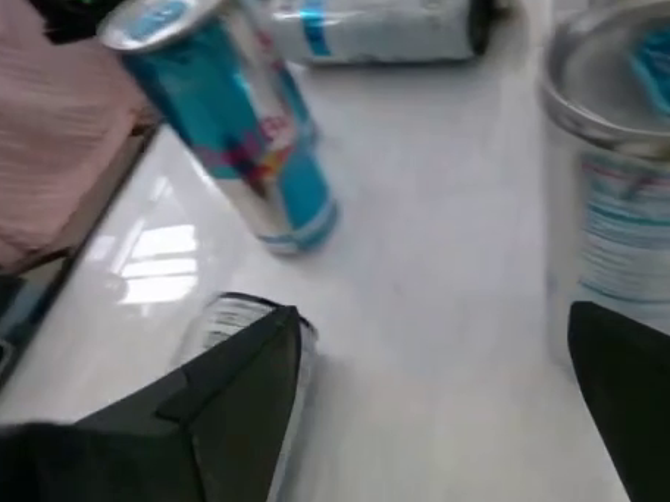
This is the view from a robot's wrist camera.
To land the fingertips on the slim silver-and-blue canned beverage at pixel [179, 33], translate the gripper 86 mm to the left, 69 mm up and 90 mm forward.
